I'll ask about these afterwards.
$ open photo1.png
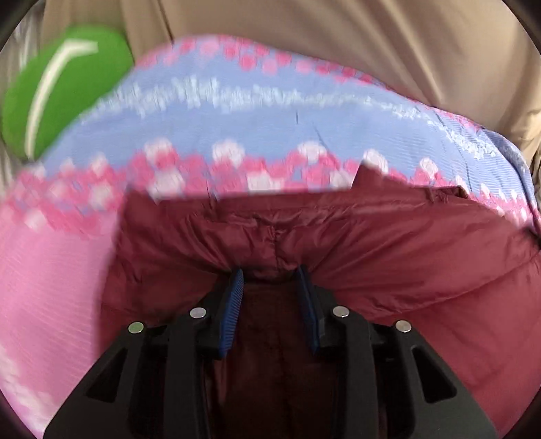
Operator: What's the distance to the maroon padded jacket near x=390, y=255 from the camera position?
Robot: 0.119 metres
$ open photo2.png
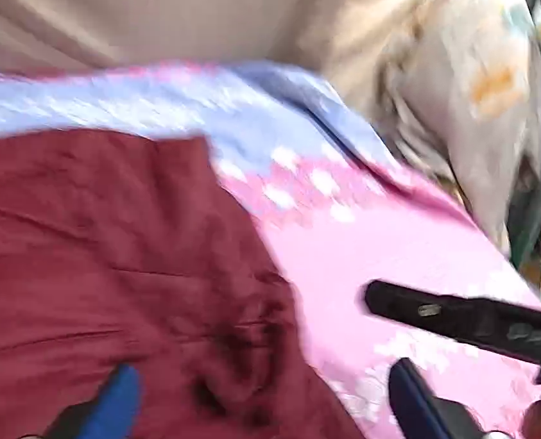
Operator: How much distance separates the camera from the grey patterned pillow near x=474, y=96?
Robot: 0.636 metres
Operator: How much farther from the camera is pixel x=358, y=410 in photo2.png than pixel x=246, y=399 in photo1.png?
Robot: 0.214 metres
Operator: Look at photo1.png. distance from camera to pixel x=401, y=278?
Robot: 0.111 metres
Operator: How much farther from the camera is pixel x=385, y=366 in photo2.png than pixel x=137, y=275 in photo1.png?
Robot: 0.223 metres
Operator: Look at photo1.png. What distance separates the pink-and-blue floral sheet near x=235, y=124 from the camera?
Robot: 0.236 metres
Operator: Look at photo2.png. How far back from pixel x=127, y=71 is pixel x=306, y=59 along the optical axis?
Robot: 0.100 metres
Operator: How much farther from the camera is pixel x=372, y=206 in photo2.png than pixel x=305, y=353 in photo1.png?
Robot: 0.504 metres
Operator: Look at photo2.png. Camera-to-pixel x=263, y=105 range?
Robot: 0.644 metres
